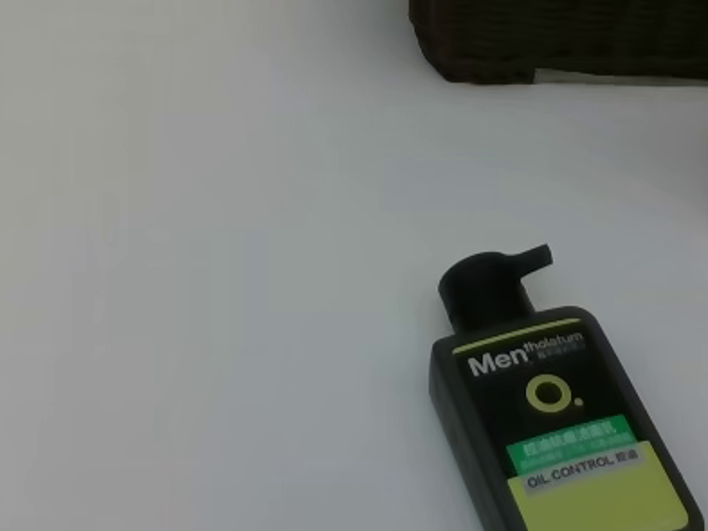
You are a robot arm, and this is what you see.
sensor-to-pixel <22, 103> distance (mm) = 549
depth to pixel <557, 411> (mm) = 383
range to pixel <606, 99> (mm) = 545
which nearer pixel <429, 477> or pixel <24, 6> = pixel <429, 477>
